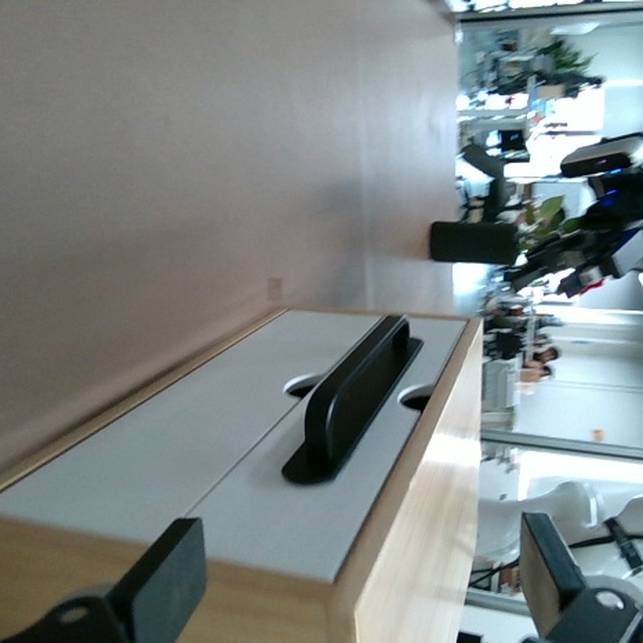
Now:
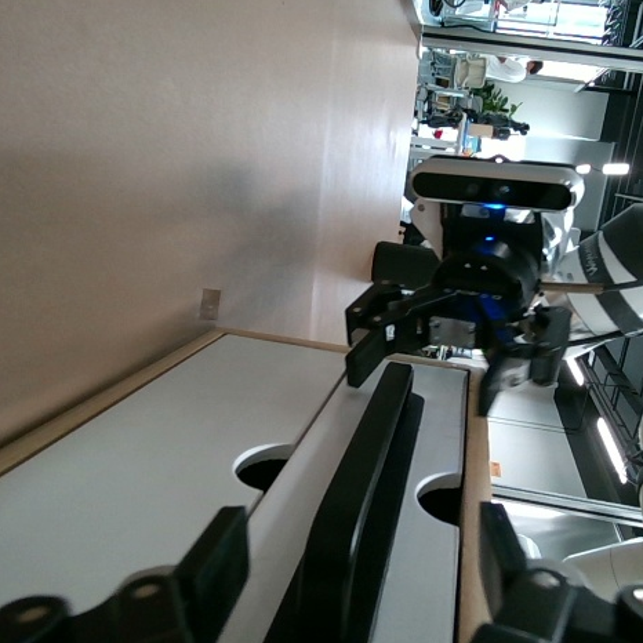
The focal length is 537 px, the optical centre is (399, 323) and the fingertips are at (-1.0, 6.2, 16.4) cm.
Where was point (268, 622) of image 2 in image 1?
[293, 454]
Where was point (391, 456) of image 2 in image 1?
[380, 371]
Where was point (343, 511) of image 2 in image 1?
[330, 391]
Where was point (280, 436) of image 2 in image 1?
[318, 369]
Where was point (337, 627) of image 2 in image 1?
[324, 450]
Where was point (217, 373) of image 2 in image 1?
[279, 335]
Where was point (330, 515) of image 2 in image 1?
[322, 393]
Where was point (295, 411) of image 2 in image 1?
[331, 354]
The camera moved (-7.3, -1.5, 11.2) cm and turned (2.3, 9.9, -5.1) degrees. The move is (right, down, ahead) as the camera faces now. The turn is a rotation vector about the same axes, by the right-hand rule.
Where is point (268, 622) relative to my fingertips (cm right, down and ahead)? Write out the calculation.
In image 1: (293, 454)
Lens distortion: small
With the camera's turn undone = (293, 454) rotated by (-2.3, -9.9, 5.1) degrees = (177, 470)
Shift in y = 470 − 622 = -152 px
Pixels from centre = 470 − 323 = 147 px
Depth = (focal length × move down − pixels from centre × move ahead) ÷ shift = (537 × (-1.5) − 147 × 11.2) ÷ (-152) = (-805.5 − 1646.4) ÷ (-152) = -2451.9 ÷ (-152) = 16.1 cm
Right of the camera = (x − centre x) × depth ÷ focal length = (268 − 399) × 16.1 ÷ 537 = -3.9 cm
Down from the camera = (y − centre y) × depth ÷ focal length = (622 − 323) × 16.1 ÷ 537 = 9.0 cm
Offset = (right, down, depth) − fingertips = (-3.9, 9.0, 16.1) − (-1.0, 6.2, 16.4) = (-2.9, 2.8, -0.3) cm
Between the fingers? no
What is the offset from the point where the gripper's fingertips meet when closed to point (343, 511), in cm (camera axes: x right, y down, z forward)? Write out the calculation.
In image 1: (330, 391)
Lens distortion: small
With the camera's turn undone = (330, 391) rotated by (-2.3, -9.9, 5.1) degrees = (225, 405)
Shift in x = 225 − 343 = -118 px
Pixels from centre = 225 − 399 = -174 px
Depth = (focal length × move right − pixels from centre × move ahead) ÷ shift = (537 × (-7.3) − (-174) × 11.2) ÷ (-118) = (-3920.1 − (-1948.8)) ÷ (-118) = -1971.3 ÷ (-118) = 16.7 cm
Right of the camera = (x − centre x) × depth ÷ focal length = (343 − 399) × 16.7 ÷ 537 = -1.7 cm
Down from the camera = (y − centre y) × depth ÷ focal length = (511 − 323) × 16.7 ÷ 537 = 5.8 cm
Offset = (right, down, depth) − fingertips = (-1.7, 5.8, 16.7) − (-1.0, 6.2, 16.4) = (-0.7, -0.4, 0.3) cm
Between the fingers? yes
